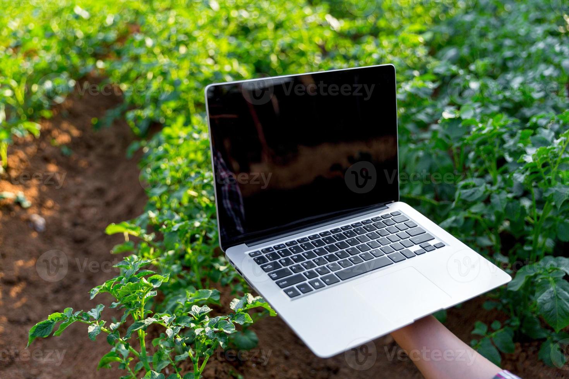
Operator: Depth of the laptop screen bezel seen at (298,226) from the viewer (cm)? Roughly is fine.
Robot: 98
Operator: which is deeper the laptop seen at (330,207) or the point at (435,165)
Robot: point at (435,165)
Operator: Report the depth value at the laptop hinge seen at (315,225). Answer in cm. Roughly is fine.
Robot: 99
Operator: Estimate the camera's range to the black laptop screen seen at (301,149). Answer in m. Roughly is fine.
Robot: 0.98
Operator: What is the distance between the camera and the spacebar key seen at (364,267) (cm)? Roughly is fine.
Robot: 90
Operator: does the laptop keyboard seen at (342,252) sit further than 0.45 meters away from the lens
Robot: Yes
